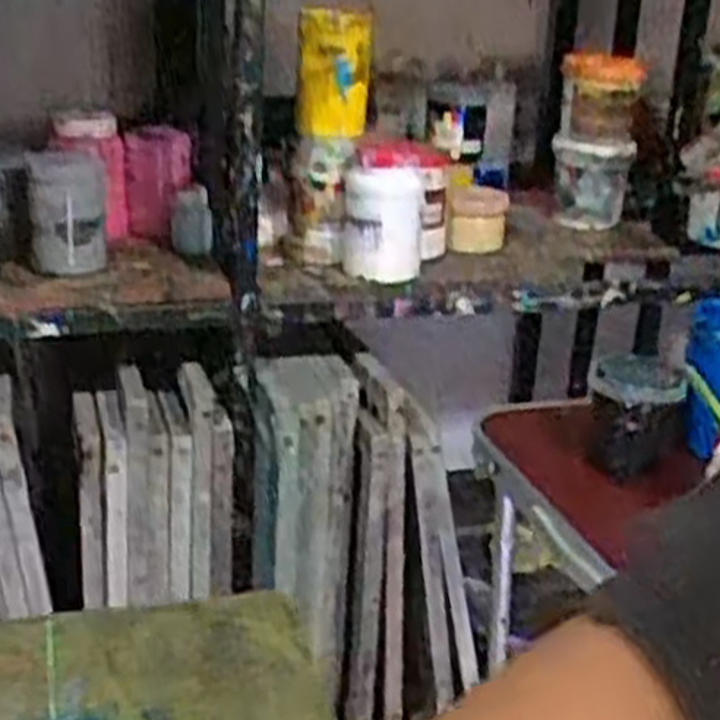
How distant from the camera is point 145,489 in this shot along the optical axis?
54.09 inches

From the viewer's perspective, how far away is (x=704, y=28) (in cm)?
160.5

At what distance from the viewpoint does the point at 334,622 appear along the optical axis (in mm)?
1452

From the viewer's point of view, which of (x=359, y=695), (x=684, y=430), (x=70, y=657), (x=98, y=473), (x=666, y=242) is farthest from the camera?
(x=666, y=242)

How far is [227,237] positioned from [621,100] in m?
0.609

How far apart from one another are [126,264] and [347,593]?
19.28 inches

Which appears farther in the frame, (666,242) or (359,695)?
(666,242)

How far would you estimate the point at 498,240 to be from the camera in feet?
5.115

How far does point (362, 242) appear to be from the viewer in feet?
4.541

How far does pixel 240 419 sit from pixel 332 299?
0.620 feet

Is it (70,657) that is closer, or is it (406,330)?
(70,657)

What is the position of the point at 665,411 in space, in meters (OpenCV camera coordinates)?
(0.291, 0.050, 1.094)

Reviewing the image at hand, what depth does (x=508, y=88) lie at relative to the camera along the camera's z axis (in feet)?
5.554

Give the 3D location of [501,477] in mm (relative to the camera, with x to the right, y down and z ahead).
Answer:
(136, 114, 1110)

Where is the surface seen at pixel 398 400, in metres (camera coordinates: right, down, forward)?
(0.047, 0.049, 1.405)

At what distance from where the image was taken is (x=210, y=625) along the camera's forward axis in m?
0.466

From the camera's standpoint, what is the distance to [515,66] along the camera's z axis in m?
1.770

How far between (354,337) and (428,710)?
1.902 ft

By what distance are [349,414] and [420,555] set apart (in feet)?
0.856

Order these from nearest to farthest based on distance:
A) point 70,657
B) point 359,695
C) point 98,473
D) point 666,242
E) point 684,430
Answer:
point 70,657
point 684,430
point 98,473
point 359,695
point 666,242

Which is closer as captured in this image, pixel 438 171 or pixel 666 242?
pixel 438 171

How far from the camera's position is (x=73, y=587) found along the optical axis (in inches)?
55.51

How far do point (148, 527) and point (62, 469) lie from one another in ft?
0.439
